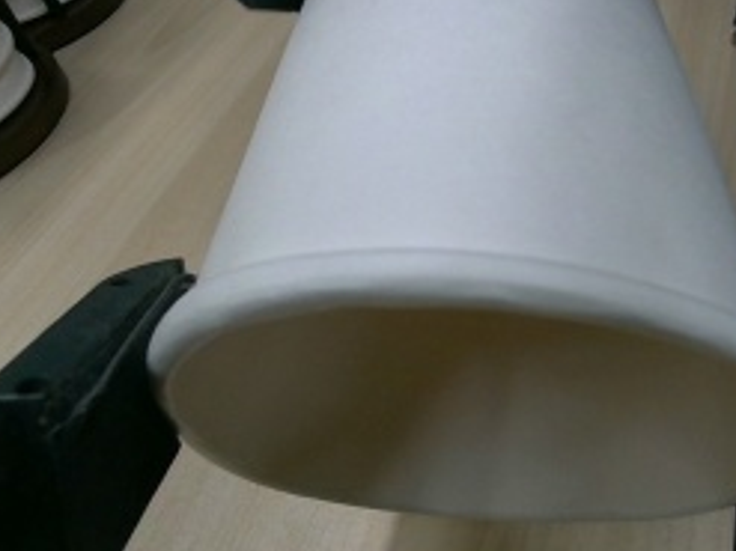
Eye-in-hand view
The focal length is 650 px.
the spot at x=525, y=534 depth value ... 14.1 cm
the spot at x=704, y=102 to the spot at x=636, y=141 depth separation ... 15.1 cm
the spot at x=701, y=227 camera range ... 5.8 cm
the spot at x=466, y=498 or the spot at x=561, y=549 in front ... the spot at x=466, y=498
